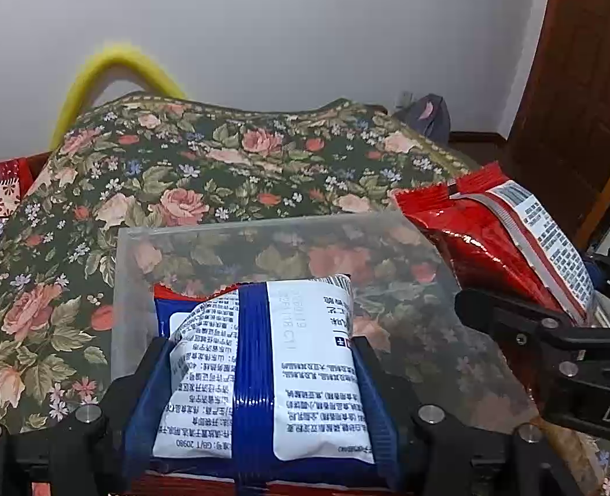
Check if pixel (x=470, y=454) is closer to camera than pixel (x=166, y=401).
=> yes
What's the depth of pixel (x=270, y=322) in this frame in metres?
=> 0.110 meters
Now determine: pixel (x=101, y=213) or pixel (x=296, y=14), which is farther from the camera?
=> pixel (x=296, y=14)
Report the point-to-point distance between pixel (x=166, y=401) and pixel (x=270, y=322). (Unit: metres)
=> 0.041 meters
